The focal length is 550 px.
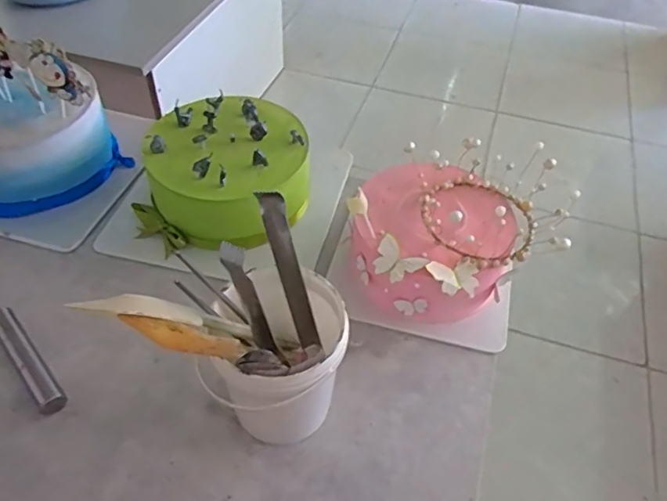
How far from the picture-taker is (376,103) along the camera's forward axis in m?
1.725

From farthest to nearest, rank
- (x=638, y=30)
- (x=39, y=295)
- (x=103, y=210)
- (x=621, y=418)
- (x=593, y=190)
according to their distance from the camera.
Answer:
(x=638, y=30) → (x=593, y=190) → (x=621, y=418) → (x=103, y=210) → (x=39, y=295)

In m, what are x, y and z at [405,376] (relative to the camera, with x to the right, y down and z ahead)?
(0.073, 0.130, 0.566)

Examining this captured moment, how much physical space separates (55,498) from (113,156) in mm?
436

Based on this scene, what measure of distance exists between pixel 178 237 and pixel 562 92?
1527 millimetres

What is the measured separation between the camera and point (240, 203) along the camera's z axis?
630 millimetres

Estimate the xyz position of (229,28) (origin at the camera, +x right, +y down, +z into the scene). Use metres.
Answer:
(-0.241, -0.515, 1.280)

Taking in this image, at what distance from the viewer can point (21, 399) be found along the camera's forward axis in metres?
0.531

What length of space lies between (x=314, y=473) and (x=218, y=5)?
104.0 centimetres

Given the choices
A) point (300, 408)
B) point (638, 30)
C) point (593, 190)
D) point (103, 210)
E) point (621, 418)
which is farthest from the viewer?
point (638, 30)

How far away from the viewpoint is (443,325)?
0.602m

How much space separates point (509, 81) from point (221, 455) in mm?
1641

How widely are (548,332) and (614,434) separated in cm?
27.5

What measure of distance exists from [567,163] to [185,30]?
1.067 metres

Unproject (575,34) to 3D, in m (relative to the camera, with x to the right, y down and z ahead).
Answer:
(0.917, -0.817, 2.090)

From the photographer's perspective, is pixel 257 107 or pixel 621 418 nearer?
pixel 257 107

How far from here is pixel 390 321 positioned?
0.599 m

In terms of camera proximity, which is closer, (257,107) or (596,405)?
(257,107)

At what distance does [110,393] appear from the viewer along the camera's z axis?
0.548 m

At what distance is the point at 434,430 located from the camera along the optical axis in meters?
0.529

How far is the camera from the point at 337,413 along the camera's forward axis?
536 millimetres

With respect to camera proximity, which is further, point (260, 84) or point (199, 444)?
point (260, 84)

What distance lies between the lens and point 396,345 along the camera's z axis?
595 millimetres
